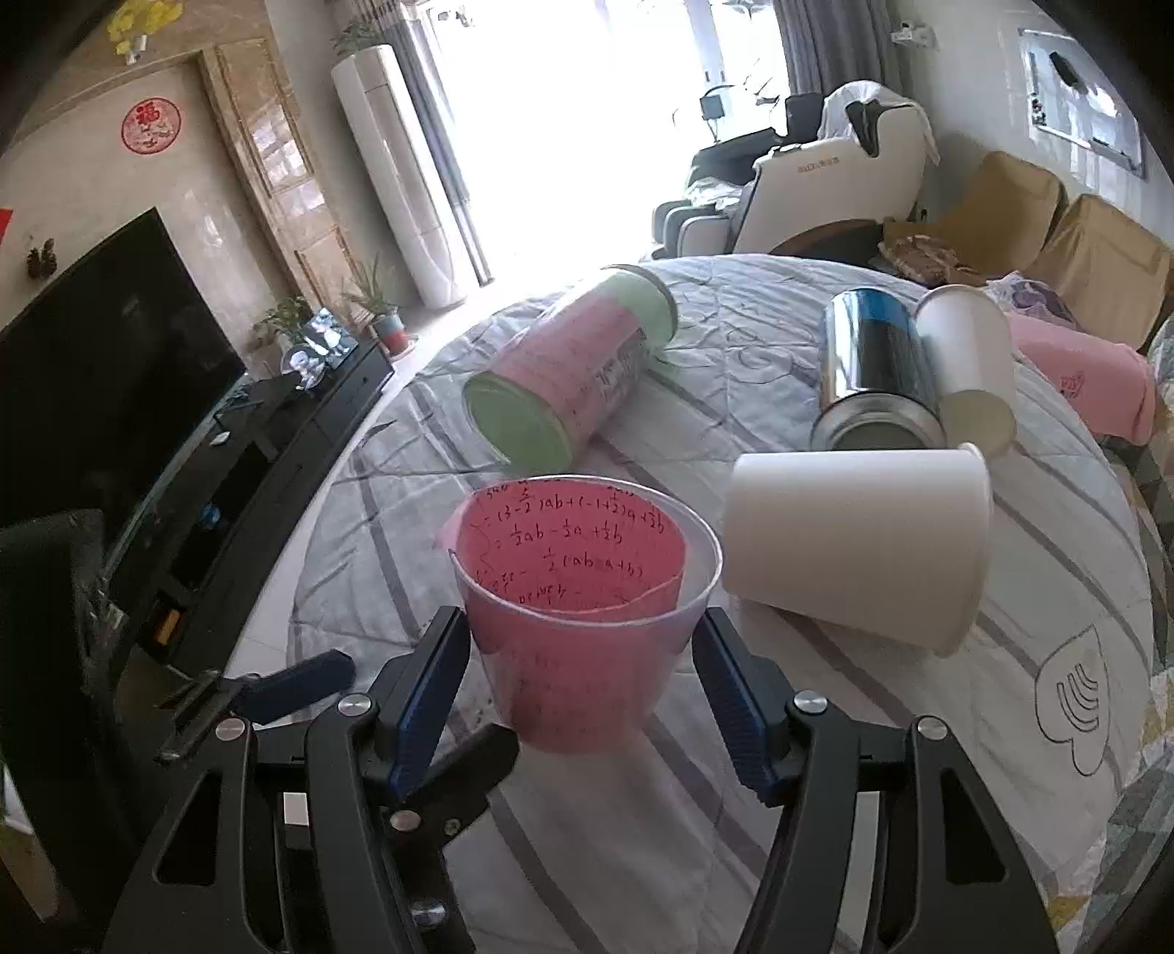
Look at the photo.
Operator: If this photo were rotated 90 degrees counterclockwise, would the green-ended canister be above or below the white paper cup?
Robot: below
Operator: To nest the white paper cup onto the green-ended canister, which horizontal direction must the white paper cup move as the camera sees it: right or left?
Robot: left
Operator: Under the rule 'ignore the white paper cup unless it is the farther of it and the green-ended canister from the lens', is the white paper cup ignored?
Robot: yes
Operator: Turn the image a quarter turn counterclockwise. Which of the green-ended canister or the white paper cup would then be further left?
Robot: the green-ended canister
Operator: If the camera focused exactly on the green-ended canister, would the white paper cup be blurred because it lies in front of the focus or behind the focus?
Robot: in front of the focus
